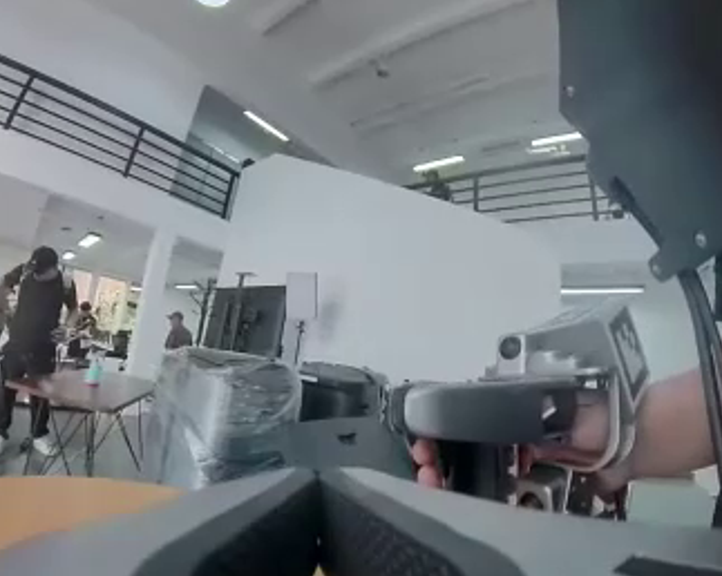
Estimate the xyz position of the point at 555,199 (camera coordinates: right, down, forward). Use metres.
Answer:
(3.153, -1.411, 5.058)

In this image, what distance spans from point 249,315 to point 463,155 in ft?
24.60

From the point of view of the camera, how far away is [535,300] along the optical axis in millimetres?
2830

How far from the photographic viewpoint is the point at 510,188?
5589 mm

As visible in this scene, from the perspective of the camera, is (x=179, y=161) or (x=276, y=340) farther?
(x=179, y=161)

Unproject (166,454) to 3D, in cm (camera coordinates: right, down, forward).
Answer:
(-113.1, 99.9, 166.9)

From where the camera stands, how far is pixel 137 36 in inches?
173.19

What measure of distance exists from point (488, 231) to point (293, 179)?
317.5cm

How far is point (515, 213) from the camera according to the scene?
5499 millimetres

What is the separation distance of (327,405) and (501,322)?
167.9 cm

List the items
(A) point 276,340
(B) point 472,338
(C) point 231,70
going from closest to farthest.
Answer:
(B) point 472,338
(A) point 276,340
(C) point 231,70

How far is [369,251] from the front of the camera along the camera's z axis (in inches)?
154.31

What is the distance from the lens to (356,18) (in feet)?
18.83

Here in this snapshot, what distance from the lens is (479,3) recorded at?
4.96 m

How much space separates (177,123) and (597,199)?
7.11 m

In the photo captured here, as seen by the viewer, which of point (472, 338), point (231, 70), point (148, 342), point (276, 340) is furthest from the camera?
point (231, 70)

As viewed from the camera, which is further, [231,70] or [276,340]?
[231,70]

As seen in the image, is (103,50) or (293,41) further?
(293,41)

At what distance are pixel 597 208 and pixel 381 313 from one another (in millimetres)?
3741

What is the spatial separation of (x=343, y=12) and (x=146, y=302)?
259.96 inches

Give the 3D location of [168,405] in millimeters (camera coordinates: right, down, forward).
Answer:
(-1145, 716, 1764)

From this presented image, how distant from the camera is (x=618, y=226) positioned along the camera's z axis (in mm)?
4089

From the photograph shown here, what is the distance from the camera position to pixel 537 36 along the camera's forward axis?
5.47 meters
